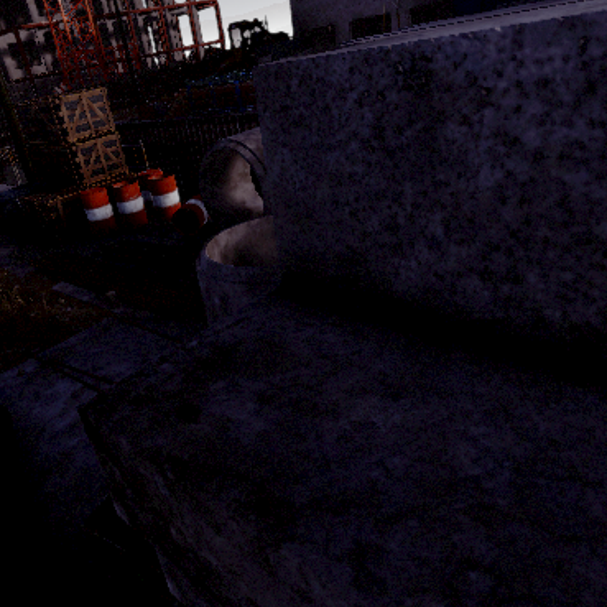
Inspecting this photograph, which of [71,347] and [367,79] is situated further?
[71,347]

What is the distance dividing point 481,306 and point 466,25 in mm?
519

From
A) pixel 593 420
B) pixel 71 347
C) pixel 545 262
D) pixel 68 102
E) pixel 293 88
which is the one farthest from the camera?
pixel 68 102

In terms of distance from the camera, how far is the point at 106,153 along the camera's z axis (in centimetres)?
1135

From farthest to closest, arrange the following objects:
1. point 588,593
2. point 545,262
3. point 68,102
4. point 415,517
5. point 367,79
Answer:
point 68,102 > point 367,79 > point 545,262 > point 415,517 > point 588,593

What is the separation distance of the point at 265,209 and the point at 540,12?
24.5ft

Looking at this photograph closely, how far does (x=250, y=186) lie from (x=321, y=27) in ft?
113

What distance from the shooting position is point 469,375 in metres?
0.94

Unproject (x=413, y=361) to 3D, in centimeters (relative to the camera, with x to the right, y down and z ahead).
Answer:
(19, 11, 99)

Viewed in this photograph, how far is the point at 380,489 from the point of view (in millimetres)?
721

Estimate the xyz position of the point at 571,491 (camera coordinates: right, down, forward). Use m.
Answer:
(0.32, 0.23, 0.70)

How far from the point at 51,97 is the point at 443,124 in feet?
38.1

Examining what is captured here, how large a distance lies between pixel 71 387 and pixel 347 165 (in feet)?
17.3

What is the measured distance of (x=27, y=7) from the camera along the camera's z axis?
4724 cm

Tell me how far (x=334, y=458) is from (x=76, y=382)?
545 cm

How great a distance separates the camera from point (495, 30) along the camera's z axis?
0.81m

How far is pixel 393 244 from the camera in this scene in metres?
1.07

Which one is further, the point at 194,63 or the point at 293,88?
the point at 194,63

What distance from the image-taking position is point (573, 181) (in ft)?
2.72

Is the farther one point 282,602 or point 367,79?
point 367,79

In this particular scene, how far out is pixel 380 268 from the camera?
3.67 feet

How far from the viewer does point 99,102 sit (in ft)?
36.0

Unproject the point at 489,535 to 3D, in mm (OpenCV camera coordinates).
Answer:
(213, 274, 648)
